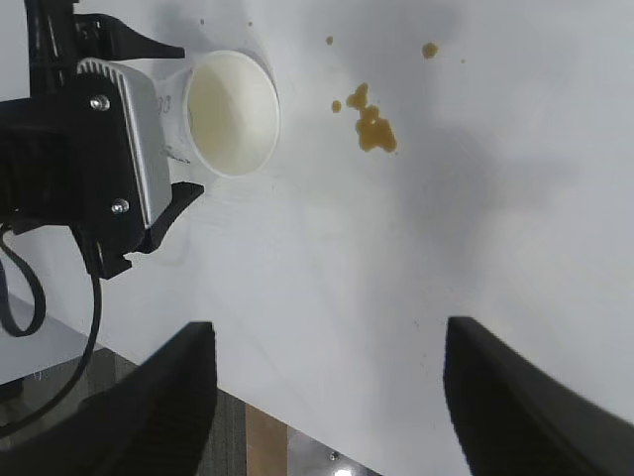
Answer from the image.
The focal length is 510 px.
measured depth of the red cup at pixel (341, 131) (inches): no red cup in view
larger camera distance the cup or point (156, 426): cup
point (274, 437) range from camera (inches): 16.5
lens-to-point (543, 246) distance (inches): 11.3
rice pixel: can't see any rice
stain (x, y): (371, 124)
